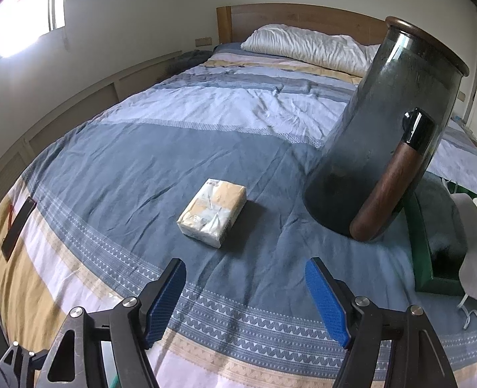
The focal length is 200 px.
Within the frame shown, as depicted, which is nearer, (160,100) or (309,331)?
(309,331)

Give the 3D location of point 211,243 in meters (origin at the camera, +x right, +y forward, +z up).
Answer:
(-0.025, 0.185, -0.045)

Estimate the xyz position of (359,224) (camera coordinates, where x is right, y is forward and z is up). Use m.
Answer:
(0.101, 0.150, -0.024)

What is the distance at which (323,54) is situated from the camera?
2.832ft

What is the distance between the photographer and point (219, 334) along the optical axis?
0.432 feet

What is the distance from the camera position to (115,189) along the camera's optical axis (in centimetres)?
26.5

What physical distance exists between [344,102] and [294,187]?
44.2cm

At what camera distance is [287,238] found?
193mm

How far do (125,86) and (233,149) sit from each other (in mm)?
1464

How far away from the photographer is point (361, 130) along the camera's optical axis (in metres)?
0.138

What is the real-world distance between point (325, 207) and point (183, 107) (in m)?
0.439

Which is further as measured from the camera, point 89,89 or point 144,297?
point 89,89

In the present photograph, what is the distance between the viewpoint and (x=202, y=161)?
0.294 meters

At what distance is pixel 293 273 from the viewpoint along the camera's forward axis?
0.545ft

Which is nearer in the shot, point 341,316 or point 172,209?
point 341,316

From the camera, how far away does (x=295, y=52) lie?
0.923 meters

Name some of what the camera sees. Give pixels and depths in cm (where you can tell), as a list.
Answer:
- wooden handle [388,193]: 12.3 cm
- green tray [422,246]
- pillow [308,49]: 88.0 cm
- wrapped tissue pack [212,212]: 19.0 cm
- phone [18,228]
- grey mask [474,246]

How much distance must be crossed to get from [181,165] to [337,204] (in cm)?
21.6
